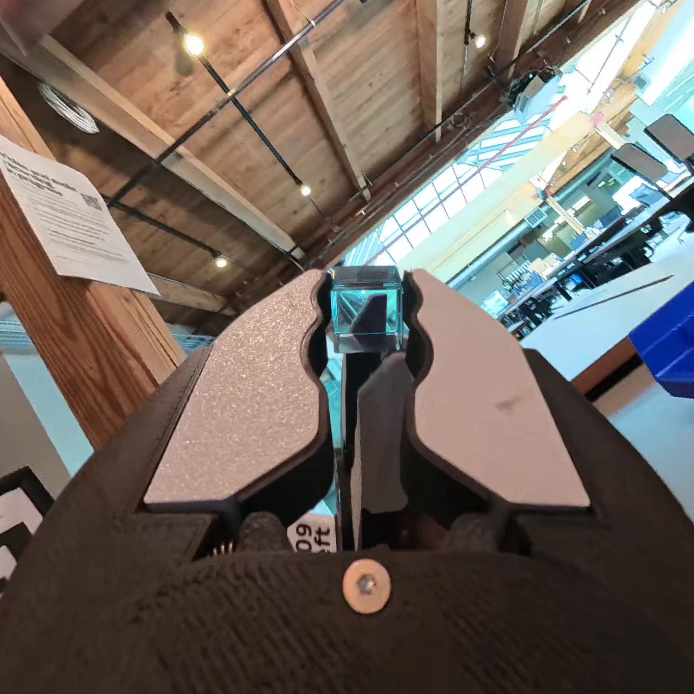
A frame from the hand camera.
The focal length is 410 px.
1. If I drew a straight line from the spot at pixel (82, 394) to the white paper notice @ (73, 218), how long would it be?
Between the spot at pixel (82, 394) and the white paper notice @ (73, 218), the distance is 0.42 meters.
2. Camera distance of the white paper notice @ (73, 218)?
Measured from the camera, the white paper notice @ (73, 218) is 0.95 meters away.
3. Please report the distance between the lens and the spot at pixel (617, 361).
The distance between the lens and the spot at pixel (617, 361) is 0.68 meters.
4. camera to the spot at pixel (68, 103) longer than camera to the spot at pixel (590, 246)? Yes or no?
no
5. Tell which is farther away: the spot at pixel (82, 394) or the spot at pixel (50, 131).
Of the two, the spot at pixel (82, 394) and the spot at pixel (50, 131), the farther is the spot at pixel (50, 131).
6. What is the depth value of the spot at pixel (114, 451)?
From where the picture was taken, the spot at pixel (114, 451) is about 0.08 meters away.
7. What distance is the spot at pixel (372, 4) from the camera at?
The distance from the camera to the spot at pixel (372, 4) is 3.05 meters.
